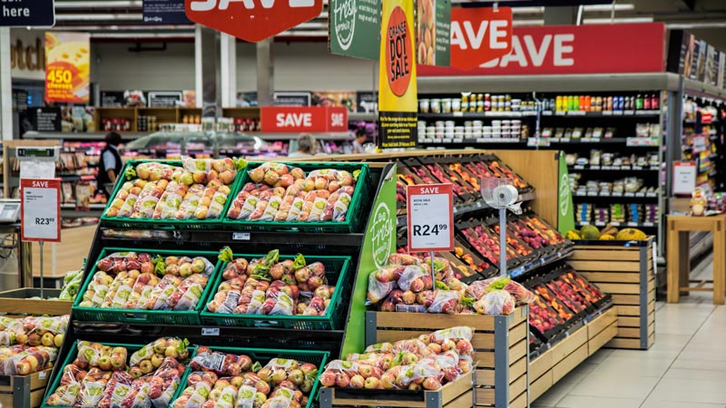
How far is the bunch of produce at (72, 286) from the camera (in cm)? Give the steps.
Opposite edges: (75, 270), (67, 300)
Real span ≈ 16.5 cm
Span in pixels = √((75 - 67)² + (300 - 270)²) = 31 px
Focal length ≈ 1000 px
Distance = focal length · real span / span in pixels = 1000 · 16.5 / 31 = 532.3 cm
